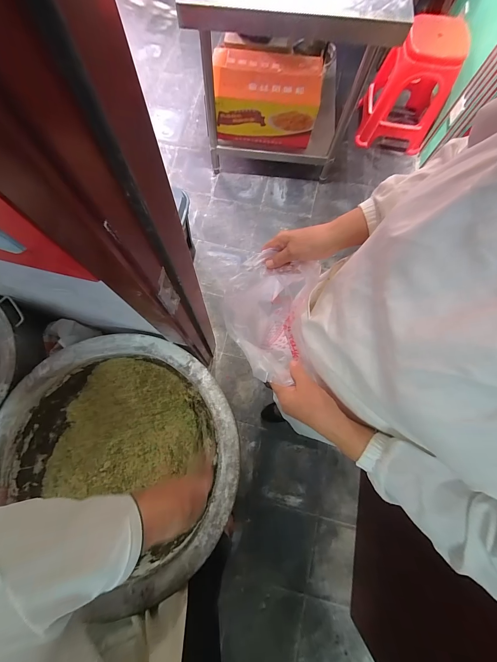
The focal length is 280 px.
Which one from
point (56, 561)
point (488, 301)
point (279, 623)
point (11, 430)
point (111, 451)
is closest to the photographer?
point (488, 301)

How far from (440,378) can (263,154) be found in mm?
1707

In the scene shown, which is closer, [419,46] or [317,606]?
[317,606]

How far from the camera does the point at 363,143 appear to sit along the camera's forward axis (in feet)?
5.895

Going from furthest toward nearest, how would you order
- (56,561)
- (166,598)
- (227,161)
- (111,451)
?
(227,161) > (111,451) > (166,598) > (56,561)

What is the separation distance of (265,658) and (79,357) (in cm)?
144.2

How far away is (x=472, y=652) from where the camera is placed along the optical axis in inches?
35.01

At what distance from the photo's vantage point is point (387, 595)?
3.541 ft

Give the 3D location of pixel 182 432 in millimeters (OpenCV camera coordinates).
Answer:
(-230, 342, 933)

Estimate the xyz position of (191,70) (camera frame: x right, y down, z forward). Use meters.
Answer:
(-0.419, -1.876, 1.913)

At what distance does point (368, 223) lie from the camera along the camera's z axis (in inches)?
16.98

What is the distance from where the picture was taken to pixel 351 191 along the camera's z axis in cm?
170.8

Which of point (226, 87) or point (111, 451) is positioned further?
point (226, 87)

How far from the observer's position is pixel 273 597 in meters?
1.212

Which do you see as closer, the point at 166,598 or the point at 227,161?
the point at 166,598

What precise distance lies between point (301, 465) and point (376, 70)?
227.2cm

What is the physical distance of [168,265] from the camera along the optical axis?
0.420 m

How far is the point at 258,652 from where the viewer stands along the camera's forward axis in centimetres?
116.7

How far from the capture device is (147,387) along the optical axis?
898 mm

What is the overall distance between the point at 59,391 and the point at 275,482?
1004 mm

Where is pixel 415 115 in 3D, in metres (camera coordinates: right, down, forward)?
(1.087, -1.425, 1.846)

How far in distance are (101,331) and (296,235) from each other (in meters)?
0.828

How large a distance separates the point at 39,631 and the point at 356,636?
1510 millimetres
